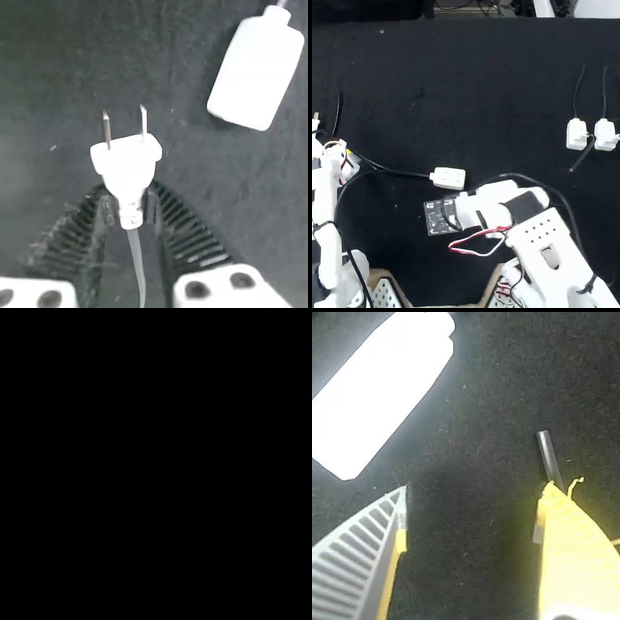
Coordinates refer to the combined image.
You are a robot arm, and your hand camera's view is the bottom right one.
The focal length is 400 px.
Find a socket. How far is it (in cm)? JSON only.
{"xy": [369, 405], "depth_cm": 10.3}
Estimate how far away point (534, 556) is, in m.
0.15
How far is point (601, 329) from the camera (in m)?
0.14
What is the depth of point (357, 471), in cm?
10.5
